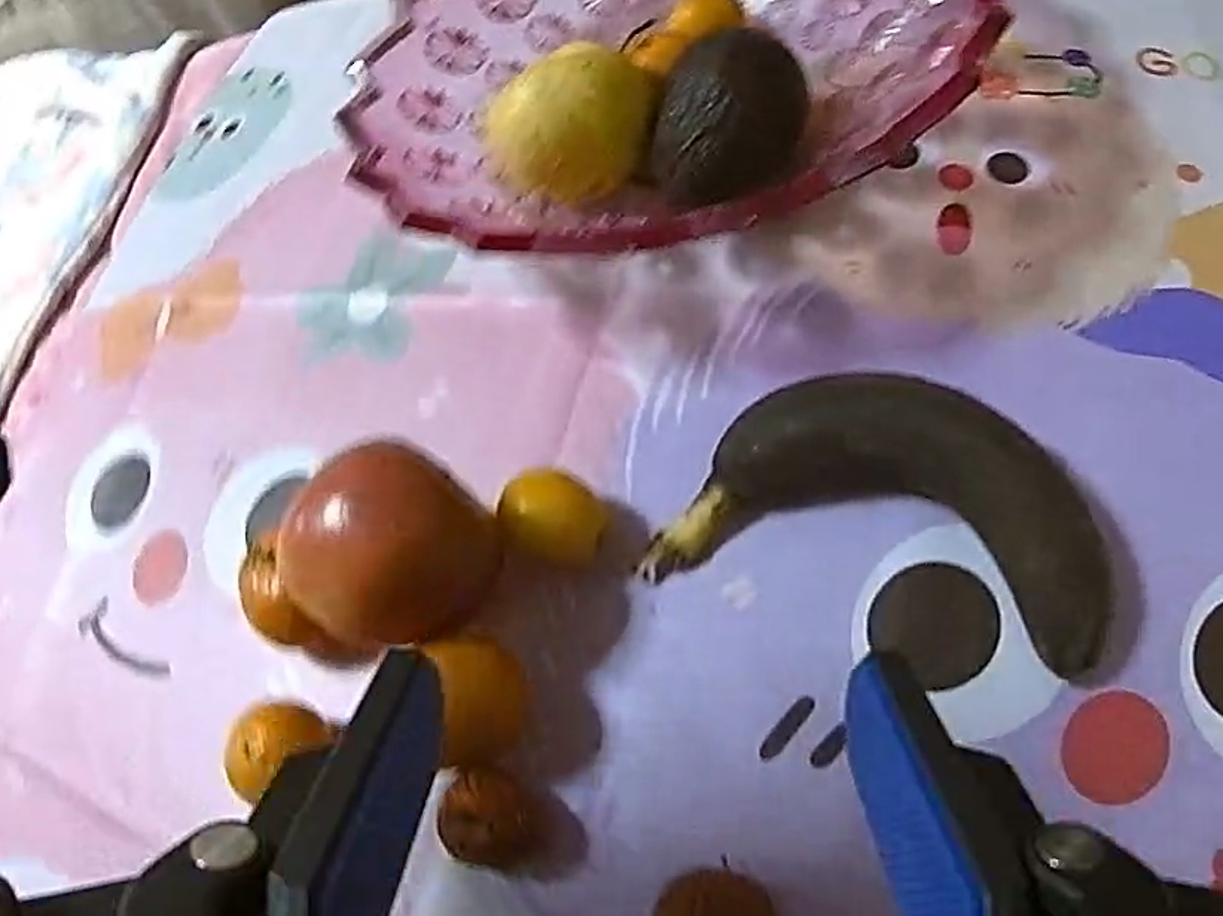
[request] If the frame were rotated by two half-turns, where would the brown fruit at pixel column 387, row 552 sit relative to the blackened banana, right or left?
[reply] left
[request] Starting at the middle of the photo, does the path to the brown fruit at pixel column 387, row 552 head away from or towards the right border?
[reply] away from
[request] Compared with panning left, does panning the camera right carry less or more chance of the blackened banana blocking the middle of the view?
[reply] more
